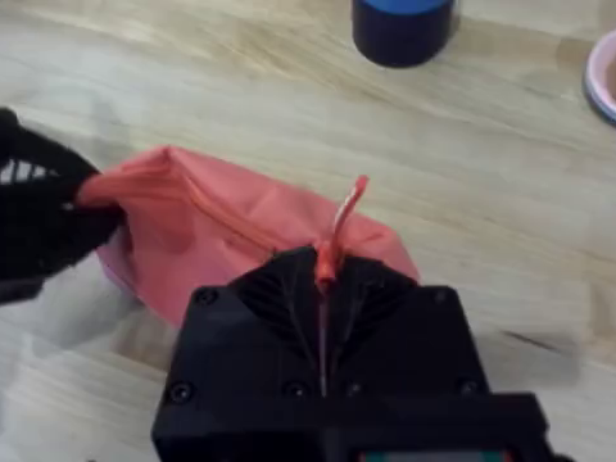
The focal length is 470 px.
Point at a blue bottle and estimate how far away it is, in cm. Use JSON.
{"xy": [402, 19], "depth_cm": 31.1}
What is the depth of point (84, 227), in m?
0.248
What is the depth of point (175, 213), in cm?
24.9
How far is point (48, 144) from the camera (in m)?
0.241
